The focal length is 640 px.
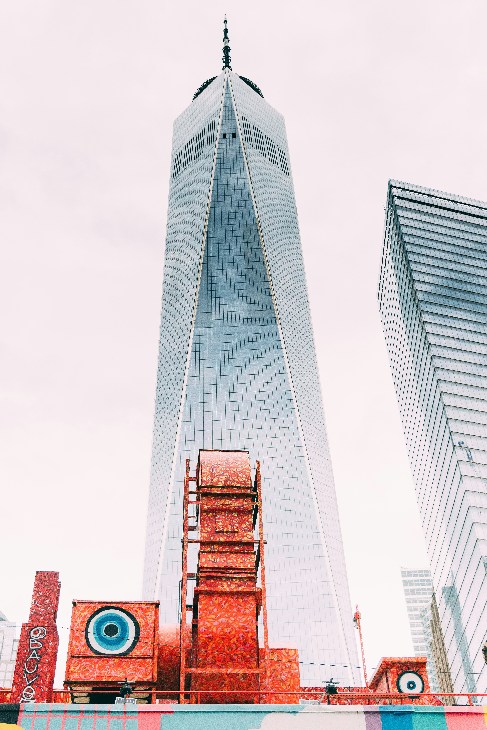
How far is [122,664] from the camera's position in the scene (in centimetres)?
2351

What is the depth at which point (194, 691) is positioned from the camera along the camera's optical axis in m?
20.0

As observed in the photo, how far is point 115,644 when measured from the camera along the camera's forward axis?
940 inches

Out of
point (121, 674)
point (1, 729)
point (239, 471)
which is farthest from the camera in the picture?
point (239, 471)

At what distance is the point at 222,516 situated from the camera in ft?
89.5

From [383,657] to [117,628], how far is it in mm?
14994

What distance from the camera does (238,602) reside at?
25.4 meters

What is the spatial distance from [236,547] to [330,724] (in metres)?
8.07

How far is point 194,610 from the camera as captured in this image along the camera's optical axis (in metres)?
26.1

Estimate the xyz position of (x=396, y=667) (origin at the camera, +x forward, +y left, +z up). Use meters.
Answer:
(30.75, -7.36, -14.64)

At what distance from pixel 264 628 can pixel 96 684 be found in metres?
6.83

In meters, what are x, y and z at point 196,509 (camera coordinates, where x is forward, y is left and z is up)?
(28.67, 2.11, -6.55)

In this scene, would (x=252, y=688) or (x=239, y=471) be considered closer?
(x=252, y=688)

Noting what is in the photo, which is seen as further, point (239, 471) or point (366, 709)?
point (239, 471)

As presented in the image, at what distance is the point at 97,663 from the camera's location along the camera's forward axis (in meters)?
23.5

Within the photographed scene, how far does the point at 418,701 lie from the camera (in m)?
31.0

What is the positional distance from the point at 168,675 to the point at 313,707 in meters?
7.39

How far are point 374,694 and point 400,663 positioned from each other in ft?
30.7

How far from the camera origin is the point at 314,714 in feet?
66.2

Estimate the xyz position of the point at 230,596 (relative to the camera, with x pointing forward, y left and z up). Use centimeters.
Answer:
(2542, 52, -929)

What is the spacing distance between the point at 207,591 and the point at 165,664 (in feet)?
10.8

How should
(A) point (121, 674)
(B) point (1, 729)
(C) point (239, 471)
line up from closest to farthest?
(B) point (1, 729)
(A) point (121, 674)
(C) point (239, 471)
